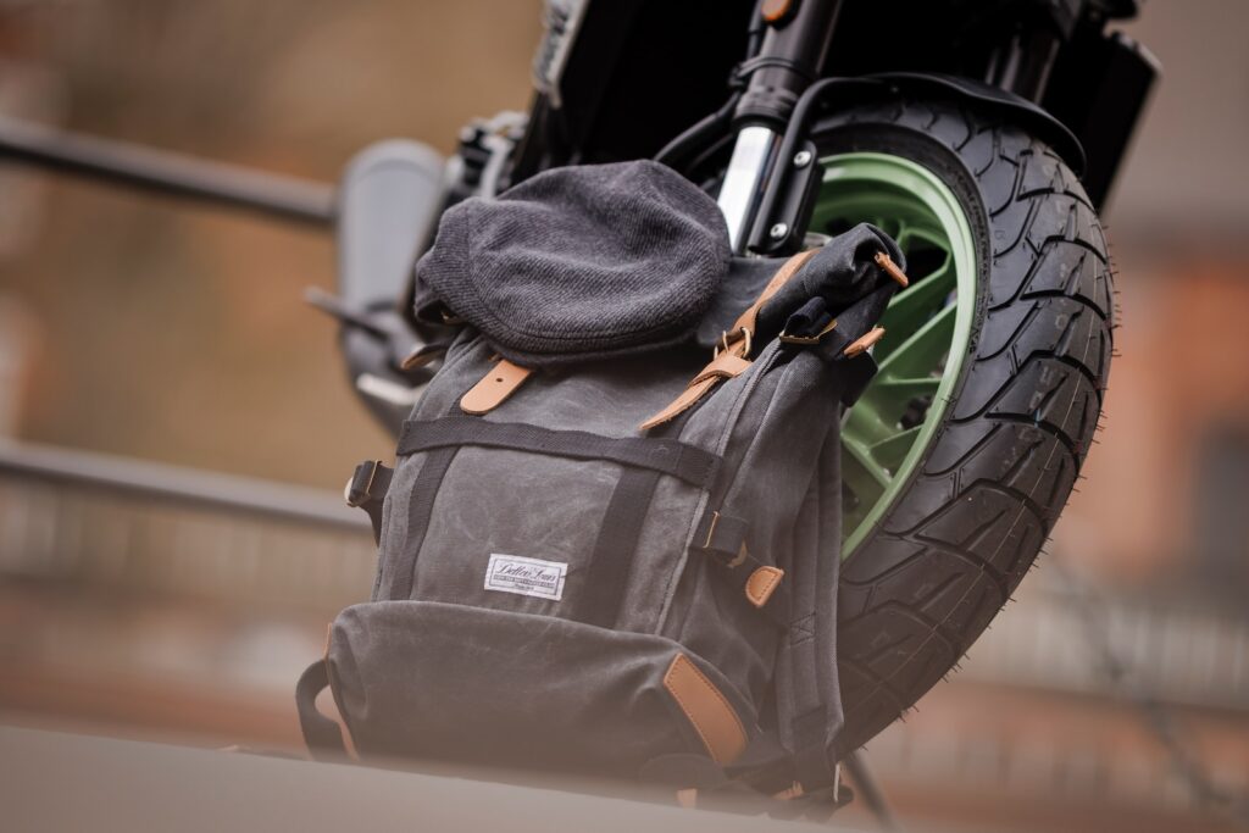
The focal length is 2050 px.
- closer one (the gray canvas backpack located at (622, 545), point (977, 26)): gray canvas backpack located at (622, 545)
- the front fork tube located at (747, 181) camera distance (centimeters): 161
- distance from the front fork tube located at (747, 181) to the gray wool flat cap located at (578, 262) (centimeters): 18
- sensor-to-green wheel rim located at (905, 326) distance (centimeters): 168
- lens-to-backpack front pocket located at (526, 690) distance (centimeters): 134
- depth reading for point (777, 121) (centimeters): 163
